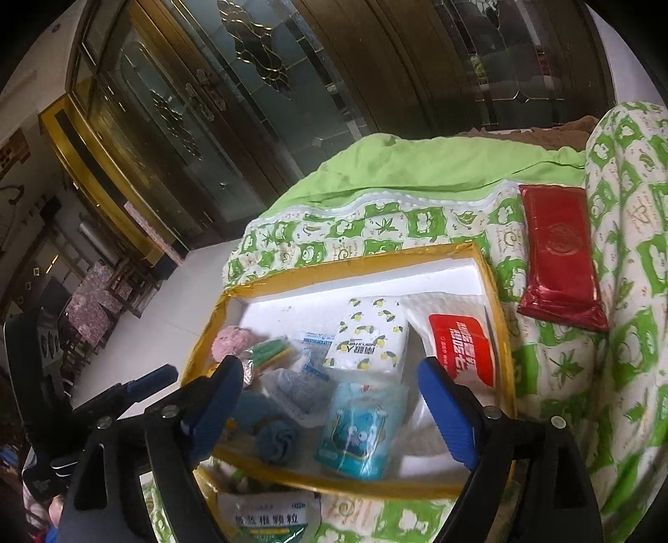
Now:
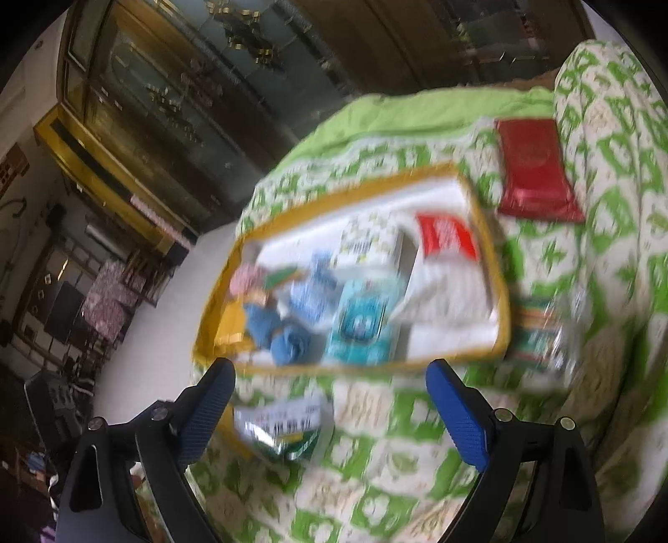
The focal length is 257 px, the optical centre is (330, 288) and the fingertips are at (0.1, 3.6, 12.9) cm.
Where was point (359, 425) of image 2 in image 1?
[346, 522]
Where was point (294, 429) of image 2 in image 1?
[280, 522]
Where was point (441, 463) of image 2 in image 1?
out of view
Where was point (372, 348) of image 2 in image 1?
[366, 463]
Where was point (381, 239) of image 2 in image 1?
[386, 342]
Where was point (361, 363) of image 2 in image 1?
[353, 475]
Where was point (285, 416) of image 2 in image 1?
[271, 509]
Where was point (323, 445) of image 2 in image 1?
[309, 536]
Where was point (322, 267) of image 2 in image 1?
[316, 359]
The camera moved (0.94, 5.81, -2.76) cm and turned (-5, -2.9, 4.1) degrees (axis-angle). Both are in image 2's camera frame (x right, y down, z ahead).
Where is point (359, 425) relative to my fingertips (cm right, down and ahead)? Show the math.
Same point in image 1: (346, 522)
Lens distortion: too large to triangulate
Estimated depth ≈ 17.0 cm
Right of the camera ≈ 2.1 cm
Down from the camera ≈ 10.1 cm
From the fingertips = (right, down, depth) - fingertips = (2.1, 10.1, 17.0) - (0.1, 3.6, 12.9) = (2.0, 6.5, 4.1) cm
Between the fingers? no
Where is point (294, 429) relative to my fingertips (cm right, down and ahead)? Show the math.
Same point in image 1: (280, 522)
Lens distortion: too large to triangulate
Estimated depth ≈ 17.1 cm
Right of the camera ≈ -2.7 cm
Down from the camera ≈ 10.6 cm
From the fingertips = (right, down, depth) - fingertips = (-2.7, 10.6, 17.1) - (0.1, 3.6, 12.9) = (-2.8, 7.0, 4.2) cm
Between the fingers? no
